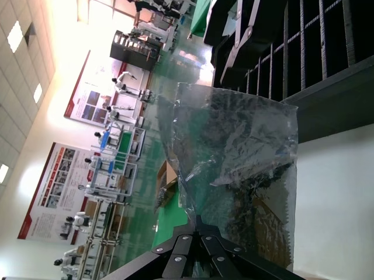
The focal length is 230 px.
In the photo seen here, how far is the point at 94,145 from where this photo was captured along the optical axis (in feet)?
24.161

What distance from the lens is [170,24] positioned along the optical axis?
6517mm

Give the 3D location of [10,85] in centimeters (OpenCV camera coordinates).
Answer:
(-401.6, -123.2, 521.3)

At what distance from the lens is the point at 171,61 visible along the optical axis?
6.086 m

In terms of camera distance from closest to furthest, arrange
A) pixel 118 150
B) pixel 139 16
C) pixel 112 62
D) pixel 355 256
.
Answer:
1. pixel 355 256
2. pixel 118 150
3. pixel 139 16
4. pixel 112 62

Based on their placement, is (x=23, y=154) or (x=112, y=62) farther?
(x=112, y=62)

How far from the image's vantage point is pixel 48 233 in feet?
21.221

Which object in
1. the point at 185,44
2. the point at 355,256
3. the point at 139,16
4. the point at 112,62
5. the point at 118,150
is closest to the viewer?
the point at 355,256

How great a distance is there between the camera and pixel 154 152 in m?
5.406

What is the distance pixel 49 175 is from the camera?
22.168 feet

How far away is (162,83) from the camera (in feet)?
21.719

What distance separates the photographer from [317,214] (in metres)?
0.420

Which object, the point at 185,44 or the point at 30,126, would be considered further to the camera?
the point at 30,126

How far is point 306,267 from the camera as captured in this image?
41.1 centimetres

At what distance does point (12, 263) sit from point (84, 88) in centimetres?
534.7

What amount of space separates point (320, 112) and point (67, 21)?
28.397 ft

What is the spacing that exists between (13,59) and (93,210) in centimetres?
414.3

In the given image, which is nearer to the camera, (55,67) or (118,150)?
(118,150)

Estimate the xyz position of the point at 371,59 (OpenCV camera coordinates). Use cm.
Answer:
(21.4, -9.1, 26.0)

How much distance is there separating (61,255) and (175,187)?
7023 mm

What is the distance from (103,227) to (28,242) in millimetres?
2237

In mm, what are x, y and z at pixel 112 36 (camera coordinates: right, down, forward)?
(-2570, -3616, 8026)

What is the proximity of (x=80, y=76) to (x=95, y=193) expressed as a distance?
3.995m
